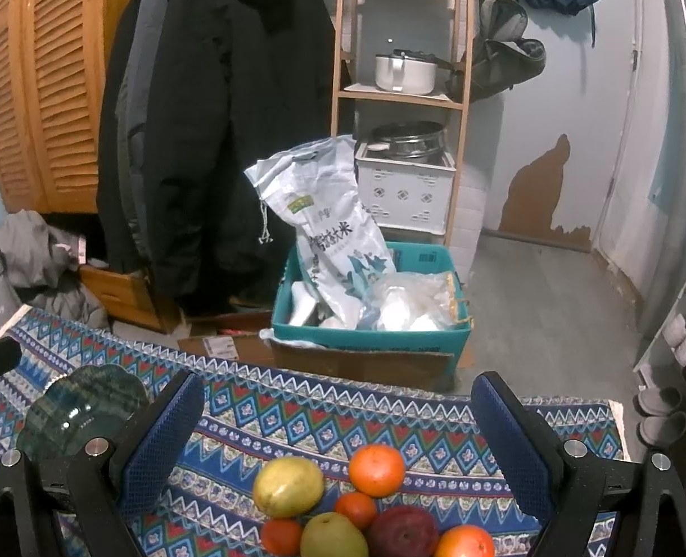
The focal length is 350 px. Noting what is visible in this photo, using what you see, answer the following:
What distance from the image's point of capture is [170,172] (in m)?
0.54

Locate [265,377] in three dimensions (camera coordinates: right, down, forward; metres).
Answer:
(-0.104, 0.133, 0.444)

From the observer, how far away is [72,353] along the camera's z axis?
456 mm

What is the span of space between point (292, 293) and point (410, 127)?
21.23 inches

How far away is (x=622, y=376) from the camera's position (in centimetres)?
87.6

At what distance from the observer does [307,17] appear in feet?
2.26

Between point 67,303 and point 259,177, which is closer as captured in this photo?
point 259,177

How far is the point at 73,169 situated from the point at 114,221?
271mm

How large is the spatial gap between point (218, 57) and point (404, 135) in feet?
1.59

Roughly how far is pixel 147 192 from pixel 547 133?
156.1cm

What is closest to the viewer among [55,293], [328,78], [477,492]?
[477,492]

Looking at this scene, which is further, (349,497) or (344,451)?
(344,451)

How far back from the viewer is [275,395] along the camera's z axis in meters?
0.43

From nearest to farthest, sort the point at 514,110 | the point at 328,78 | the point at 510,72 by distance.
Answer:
the point at 510,72 < the point at 328,78 < the point at 514,110

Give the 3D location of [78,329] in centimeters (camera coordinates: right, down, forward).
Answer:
(-48.0, 9.1, 49.1)

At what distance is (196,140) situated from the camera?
0.55m

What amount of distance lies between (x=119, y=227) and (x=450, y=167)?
759 mm

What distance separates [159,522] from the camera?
266mm

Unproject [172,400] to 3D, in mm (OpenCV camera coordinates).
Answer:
(-49, 35, 87)

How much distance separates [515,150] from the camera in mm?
1365

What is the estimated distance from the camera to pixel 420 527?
0.26m

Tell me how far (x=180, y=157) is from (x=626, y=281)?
182.9 cm

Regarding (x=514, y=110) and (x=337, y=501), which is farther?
(x=514, y=110)
